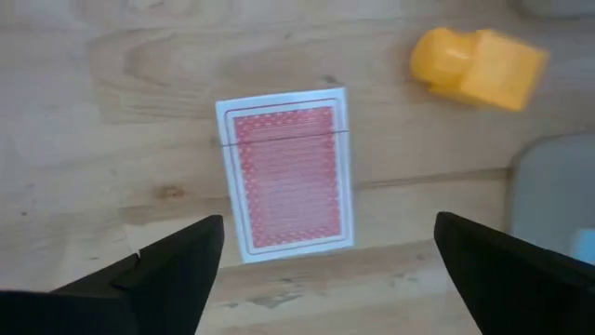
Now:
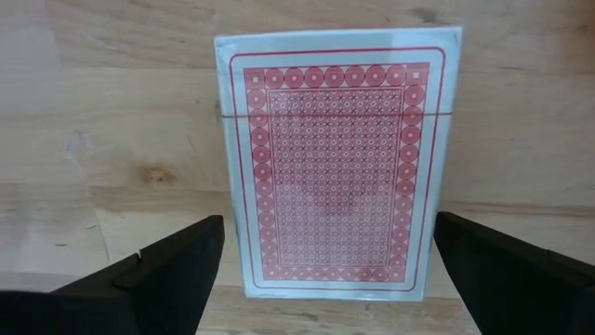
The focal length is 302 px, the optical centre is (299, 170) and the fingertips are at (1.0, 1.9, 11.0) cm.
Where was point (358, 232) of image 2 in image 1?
[309, 206]
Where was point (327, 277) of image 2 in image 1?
[295, 239]
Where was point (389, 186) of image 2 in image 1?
[322, 175]
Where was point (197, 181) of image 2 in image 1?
[201, 193]
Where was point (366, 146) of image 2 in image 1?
[306, 153]
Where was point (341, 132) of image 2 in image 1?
[291, 147]
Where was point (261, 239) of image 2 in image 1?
[251, 220]
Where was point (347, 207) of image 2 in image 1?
[300, 191]
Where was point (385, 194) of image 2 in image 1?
[321, 179]
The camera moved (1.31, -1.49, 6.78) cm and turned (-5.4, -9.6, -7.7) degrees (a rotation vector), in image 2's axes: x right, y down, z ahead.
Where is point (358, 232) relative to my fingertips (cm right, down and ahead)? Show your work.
Same point in image 1: (309, 206)
Lens distortion: small
Corrected for the turn = (309, 206) rotated by (5.4, 9.6, 7.7) degrees = (357, 182)
Shift in y = 182 - 232 = -50 px
Pixels from centre = 182 - 170 = 12 px
Depth = (focal length × move down - pixels from centre × move ahead) / shift = (302 × (-1.49) - 12 × 6.78) / (-50) = (-449.98 - 81.36) / (-50) = -531.34 / (-50) = 10.6 cm
Right of the camera = (x - centre x) × depth / focal length = (358 - 299) × 10.6 / 302 = 2.1 cm
Down from the camera = (y - centre y) × depth / focal length = (232 - 170) × 10.6 / 302 = 2.2 cm
From the fingertips = (right, down, depth) - fingertips = (2.1, 2.2, 10.6) - (1.0, 1.9, 11.0) = (1.1, 0.3, -0.4) cm
Between the fingers? yes
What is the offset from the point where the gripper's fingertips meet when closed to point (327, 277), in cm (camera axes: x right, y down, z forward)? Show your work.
Same point in image 1: (295, 239)
Lens distortion: small
Corrected for the turn = (295, 239) rotated by (5.4, 9.6, 7.7) degrees = (338, 212)
Shift in y = 212 - 277 = -65 px
Pixels from centre = 212 - 170 = 42 px
Depth = (focal length × move down - pixels from centre × move ahead) / shift = (302 × (-1.49) - 42 × 6.78) / (-65) = (-449.98 - 284.76) / (-65) = -734.74 / (-65) = 11.3 cm
Right of the camera = (x - centre x) × depth / focal length = (327 - 299) × 11.3 / 302 = 1.0 cm
Down from the camera = (y - centre y) × depth / focal length = (277 - 170) × 11.3 / 302 = 4.0 cm
From the fingertips = (right, down, depth) - fingertips = (1.0, 4.0, 11.3) - (1.0, 1.9, 11.0) = (0.0, 2.1, 0.3) cm
Between the fingers? no
